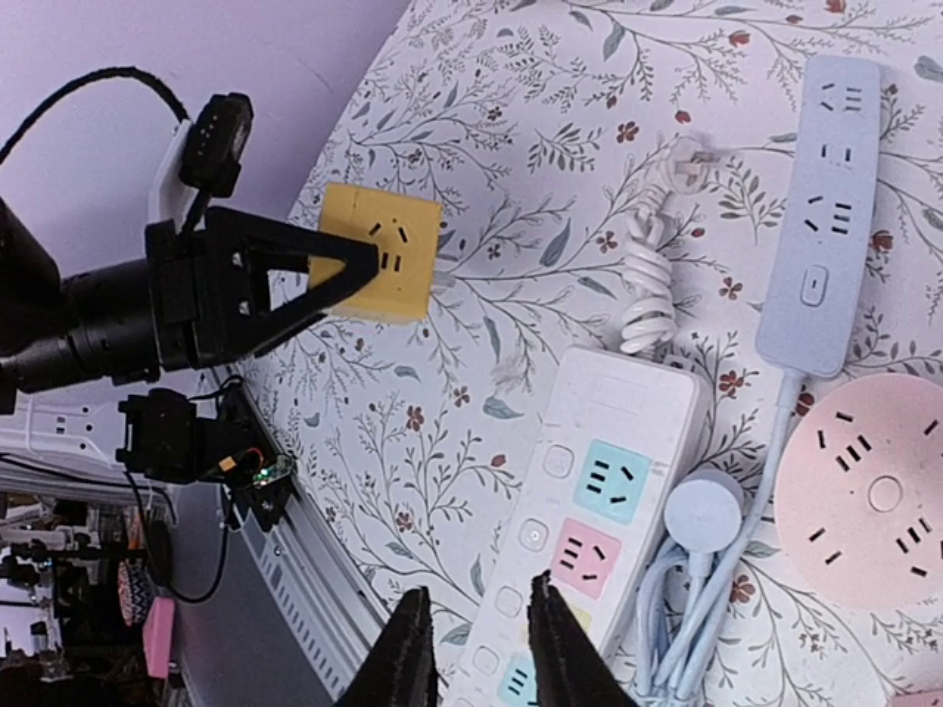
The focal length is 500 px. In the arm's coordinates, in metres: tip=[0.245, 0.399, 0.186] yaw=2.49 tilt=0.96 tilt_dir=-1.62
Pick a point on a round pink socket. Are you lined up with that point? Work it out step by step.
Round pink socket: at (859, 485)
Where the gripper would land if lowered straight down: (685, 540)
Error right in the picture ≈ 0.080 m
Error up in the picture ≈ 0.014 m
Picture right, in the arm's axes = (cos(yaw), sin(yaw)) = (cos(2.49), sin(2.49)) = (-0.795, 0.606)
Picture up, in the arm's axes = (-sin(yaw), cos(yaw)) = (-0.606, -0.795)
Move = error right * picture right + error up * picture up = 0.080 * (-0.795, 0.606) + 0.014 * (-0.606, -0.795) = (-0.072, 0.037) m
Goal = tip + move = (0.245, 0.399) + (-0.072, 0.037) = (0.173, 0.436) m
Length of the move = sqrt((-0.072)^2 + 0.037^2) = 0.081 m
Lined up (within 0.02 m)? 0.081 >= 0.02, so no
